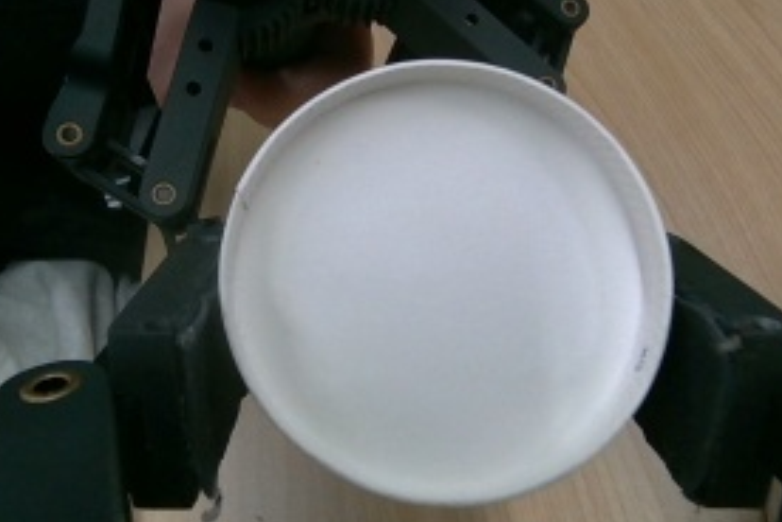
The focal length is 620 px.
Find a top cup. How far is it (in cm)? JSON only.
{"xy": [446, 270], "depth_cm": 7.8}
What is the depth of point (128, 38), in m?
0.124
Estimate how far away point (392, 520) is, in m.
0.213
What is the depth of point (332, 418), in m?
0.075
